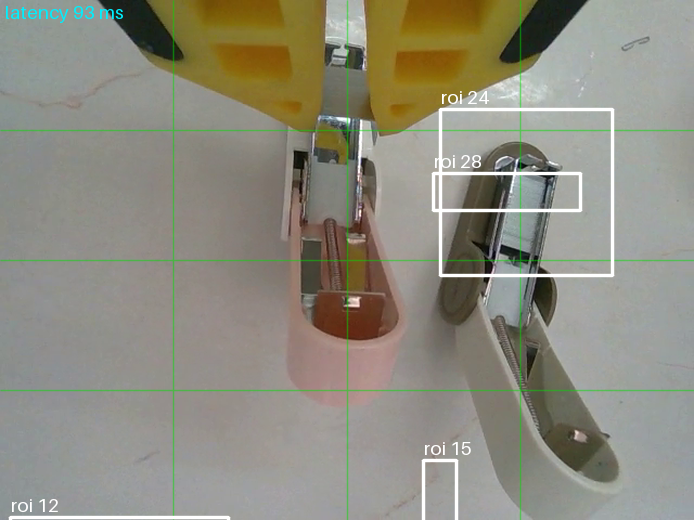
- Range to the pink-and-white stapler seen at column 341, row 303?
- 8.0 centimeters
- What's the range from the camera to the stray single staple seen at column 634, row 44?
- 16.0 centimeters
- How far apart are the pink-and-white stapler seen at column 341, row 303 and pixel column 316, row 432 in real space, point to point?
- 7.9 centimeters
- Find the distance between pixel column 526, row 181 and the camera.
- 13.5 centimeters
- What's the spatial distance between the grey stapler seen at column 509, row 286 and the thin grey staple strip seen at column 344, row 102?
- 7.4 centimeters
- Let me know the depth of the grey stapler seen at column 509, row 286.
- 12.8 centimeters
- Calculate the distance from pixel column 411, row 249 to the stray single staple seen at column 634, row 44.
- 11.8 centimeters
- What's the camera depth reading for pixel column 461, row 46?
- 6.0 centimeters
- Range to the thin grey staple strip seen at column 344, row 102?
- 9.2 centimeters
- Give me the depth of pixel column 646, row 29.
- 16.0 centimeters
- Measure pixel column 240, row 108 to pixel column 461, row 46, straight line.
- 9.4 centimeters
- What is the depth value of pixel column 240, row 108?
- 13.7 centimeters
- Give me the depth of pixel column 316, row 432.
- 14.1 centimeters
